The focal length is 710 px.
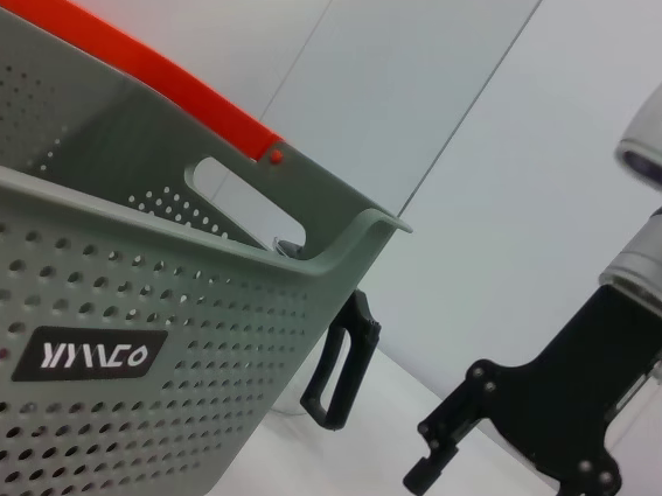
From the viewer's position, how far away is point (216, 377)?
1.043 ft

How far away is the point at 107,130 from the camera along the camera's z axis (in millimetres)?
490

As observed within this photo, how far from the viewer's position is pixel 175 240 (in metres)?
0.243

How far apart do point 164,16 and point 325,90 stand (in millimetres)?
214

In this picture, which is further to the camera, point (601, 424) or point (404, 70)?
point (404, 70)

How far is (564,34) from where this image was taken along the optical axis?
0.904 m

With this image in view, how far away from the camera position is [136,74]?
1.602 feet

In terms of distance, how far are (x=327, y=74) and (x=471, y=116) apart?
335 mm

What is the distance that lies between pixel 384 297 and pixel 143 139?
558 millimetres

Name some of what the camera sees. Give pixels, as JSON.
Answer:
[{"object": "black teapot handle", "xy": [342, 369]}]

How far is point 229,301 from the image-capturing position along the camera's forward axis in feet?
0.953

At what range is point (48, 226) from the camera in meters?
0.206

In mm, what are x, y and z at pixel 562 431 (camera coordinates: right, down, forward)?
(118, 94, 366)

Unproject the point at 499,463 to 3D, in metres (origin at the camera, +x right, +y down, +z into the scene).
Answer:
(0.192, 0.247, 0.813)

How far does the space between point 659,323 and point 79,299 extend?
0.921ft

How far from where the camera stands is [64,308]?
0.228 m

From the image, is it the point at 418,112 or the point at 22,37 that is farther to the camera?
the point at 418,112
